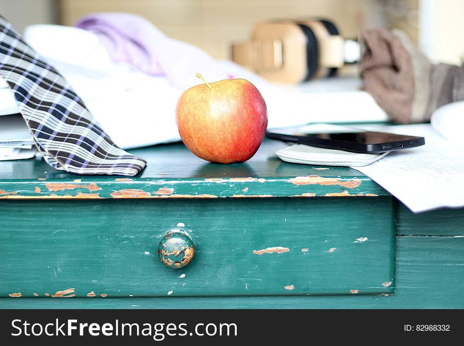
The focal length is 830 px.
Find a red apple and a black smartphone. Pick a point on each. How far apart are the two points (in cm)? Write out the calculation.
Red apple: pixel (222, 120), depth ~ 64.8 cm
Black smartphone: pixel (348, 139), depth ~ 68.3 cm
Gap in the image plane ~ 10.5 cm
Depth gap = 68.3 - 64.8 = 3.5 cm
Total distance = sqrt(gap in the image plane**2 + depth gap**2) = sqrt(10.5**2 + 3.5**2) = 11.1 cm
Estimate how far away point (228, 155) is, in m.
0.670
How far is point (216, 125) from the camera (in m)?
0.649
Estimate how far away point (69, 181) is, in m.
0.644
